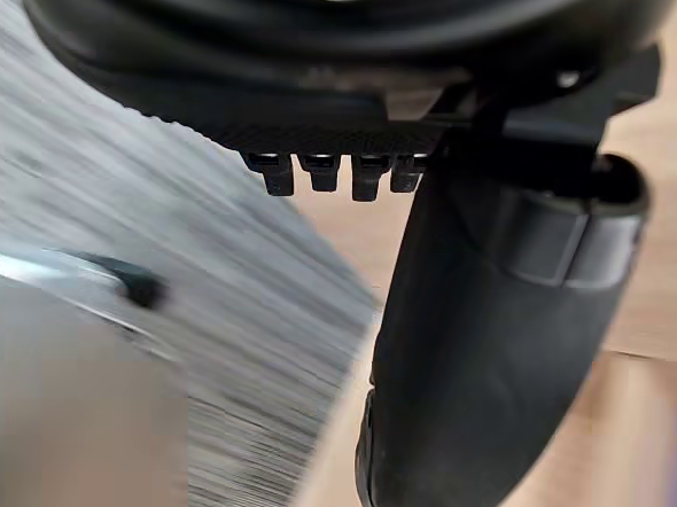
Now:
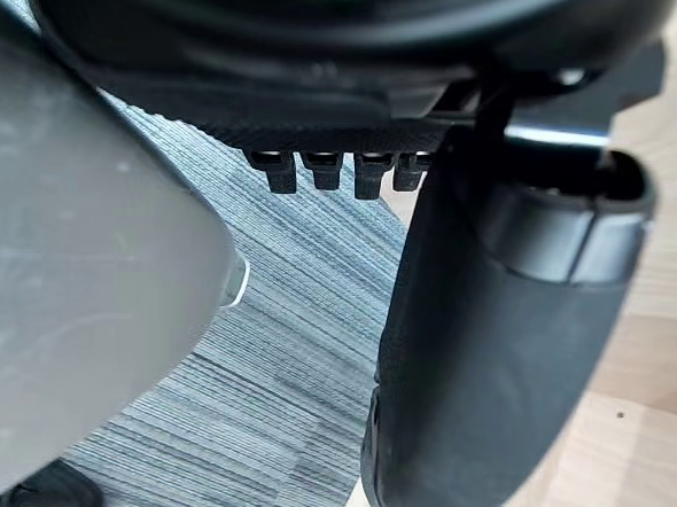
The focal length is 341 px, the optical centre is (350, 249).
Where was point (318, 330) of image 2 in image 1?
[263, 349]
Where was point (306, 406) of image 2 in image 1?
[248, 417]
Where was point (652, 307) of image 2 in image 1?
hidden
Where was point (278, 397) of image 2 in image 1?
[225, 412]
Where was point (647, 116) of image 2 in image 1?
hidden
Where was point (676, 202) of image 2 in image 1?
hidden
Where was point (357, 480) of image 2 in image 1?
[302, 484]
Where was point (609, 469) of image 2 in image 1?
hidden
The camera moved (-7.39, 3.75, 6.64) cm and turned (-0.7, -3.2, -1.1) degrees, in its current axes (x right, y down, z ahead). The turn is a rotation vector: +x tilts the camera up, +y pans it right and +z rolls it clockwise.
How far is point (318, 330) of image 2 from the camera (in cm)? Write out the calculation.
Same point in image 1: (263, 349)
Lens distortion: small
With the camera's turn undone = (263, 349) rotated by (0.7, 3.2, 1.1) degrees = (281, 342)
Parallax in x = 281 - 318 = -37 px
Pixels from centre = 281 - 350 = -69 px
Depth = (focal length * move right - pixels from centre * move ahead) / parallax = (341 * (-7.39) - (-69) * 6.64) / (-37) = (-2519.99 - (-458.16)) / (-37) = -2061.83 / (-37) = 55.7 cm
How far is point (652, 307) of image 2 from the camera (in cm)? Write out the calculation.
Same point in image 1: hidden, so can't triangulate
Estimated depth ≈ 36.2 cm
